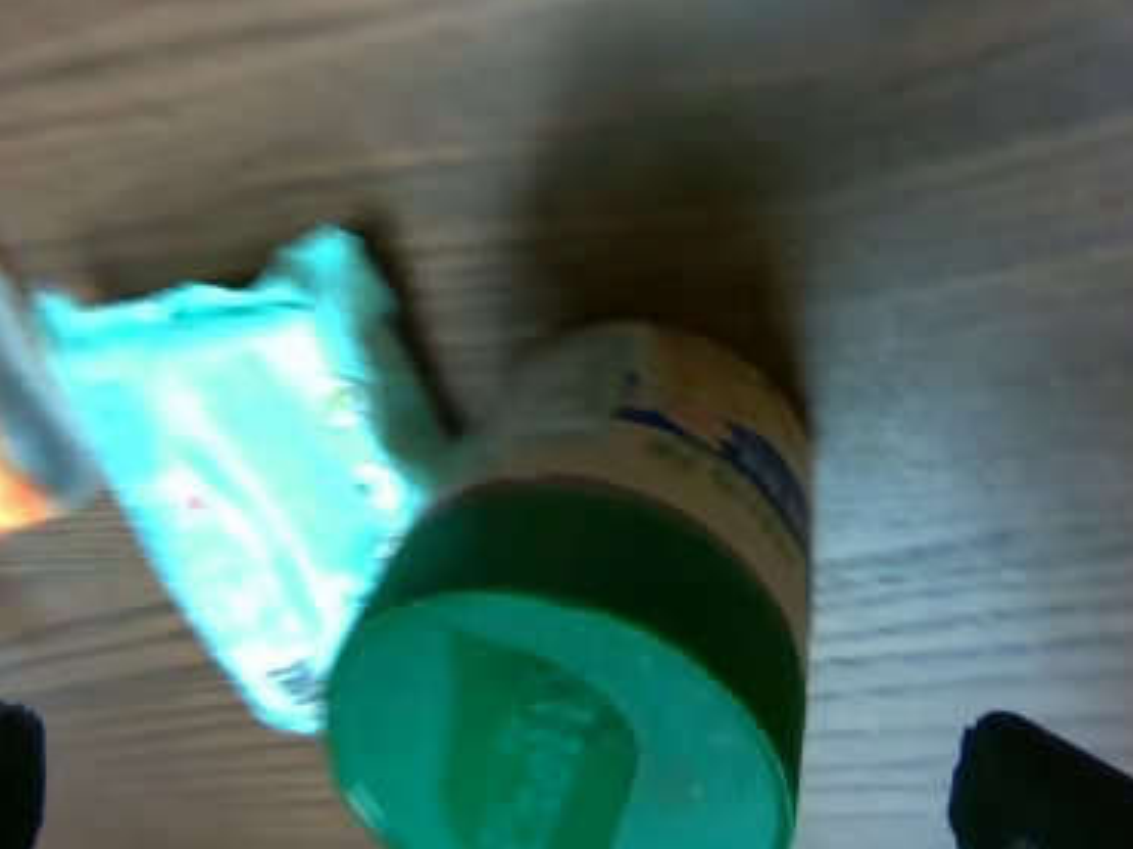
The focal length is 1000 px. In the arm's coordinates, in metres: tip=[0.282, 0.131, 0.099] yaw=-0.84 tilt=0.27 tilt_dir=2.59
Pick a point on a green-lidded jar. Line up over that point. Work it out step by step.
Green-lidded jar: pixel (568, 675)
Where the gripper would land: (574, 543)
Offset right in the picture ≈ 0.001 m
Offset up in the picture ≈ -0.013 m
Picture right, in the arm's axes = (cos(yaw), sin(yaw)) = (cos(-0.84), sin(-0.84)) = (0.667, -0.745)
Picture up, in the arm's axes = (-sin(yaw), cos(yaw)) = (0.745, 0.667)
Move = offset right × picture right + offset up × picture up = 0.001 × (0.667, -0.745) + (-0.013) × (0.745, 0.667) = (-0.009, -0.009) m
Goal = tip + move = (0.282, 0.131) + (-0.009, -0.009) = (0.273, 0.122) m
Length of the move = √((-0.009)² + (-0.009)²) = 0.013 m
Lined up before the move (within 0.02 m)? 0.013 < 0.02, so yes
